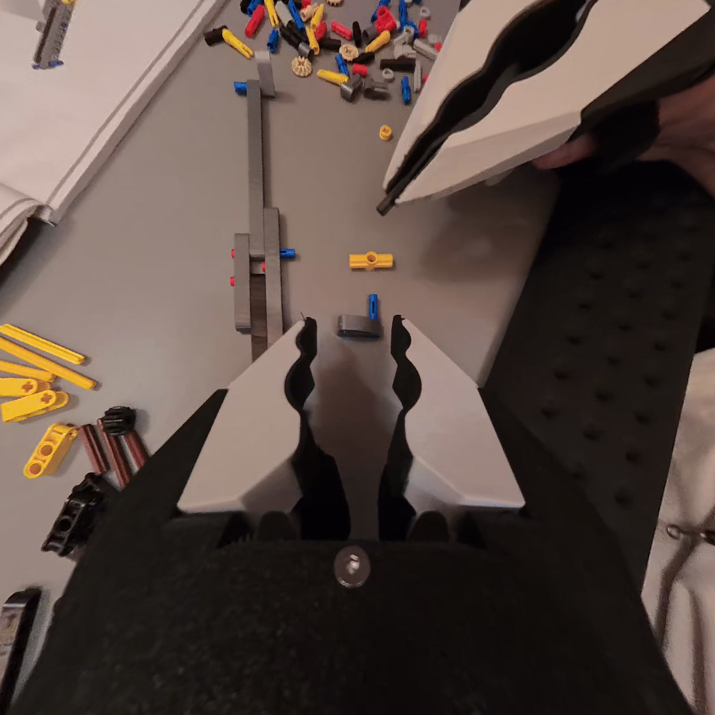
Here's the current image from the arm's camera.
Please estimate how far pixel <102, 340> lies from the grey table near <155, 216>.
They're about 7.2 centimetres apart.
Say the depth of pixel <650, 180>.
Approximately 18.8 centimetres.
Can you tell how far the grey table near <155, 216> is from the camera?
The camera is 16.5 centimetres from the grey table near <155, 216>.
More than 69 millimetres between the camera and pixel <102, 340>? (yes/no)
yes
